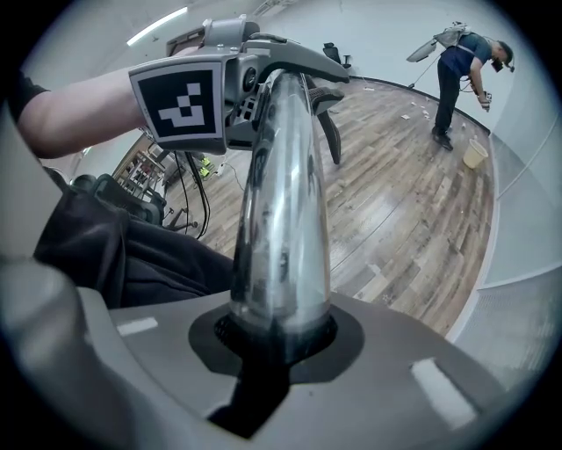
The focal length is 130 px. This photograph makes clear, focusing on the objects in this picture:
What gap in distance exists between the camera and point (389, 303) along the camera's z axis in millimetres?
551

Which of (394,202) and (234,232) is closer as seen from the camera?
(394,202)

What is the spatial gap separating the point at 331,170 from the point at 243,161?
1.078 metres

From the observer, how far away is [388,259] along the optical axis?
25.92 inches

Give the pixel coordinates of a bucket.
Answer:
[474, 155]

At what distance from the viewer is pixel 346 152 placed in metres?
1.144

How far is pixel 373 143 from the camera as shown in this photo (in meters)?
1.095

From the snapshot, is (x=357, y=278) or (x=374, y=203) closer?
(x=357, y=278)

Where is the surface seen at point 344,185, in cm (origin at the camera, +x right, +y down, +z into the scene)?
(52.5, -28.7, 99.0)

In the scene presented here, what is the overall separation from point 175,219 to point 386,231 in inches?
83.59

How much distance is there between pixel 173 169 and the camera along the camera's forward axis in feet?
7.147

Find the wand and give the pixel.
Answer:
(282, 220)

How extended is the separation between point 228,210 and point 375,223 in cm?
123.6

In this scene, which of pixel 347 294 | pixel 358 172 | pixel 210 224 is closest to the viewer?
pixel 347 294

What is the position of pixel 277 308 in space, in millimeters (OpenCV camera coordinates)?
(-1, 42, 57)

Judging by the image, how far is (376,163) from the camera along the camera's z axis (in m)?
0.986

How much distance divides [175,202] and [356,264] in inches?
94.19

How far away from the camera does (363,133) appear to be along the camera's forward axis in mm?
1209

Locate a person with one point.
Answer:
[461, 70]

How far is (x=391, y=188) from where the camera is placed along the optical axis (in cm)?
84.3
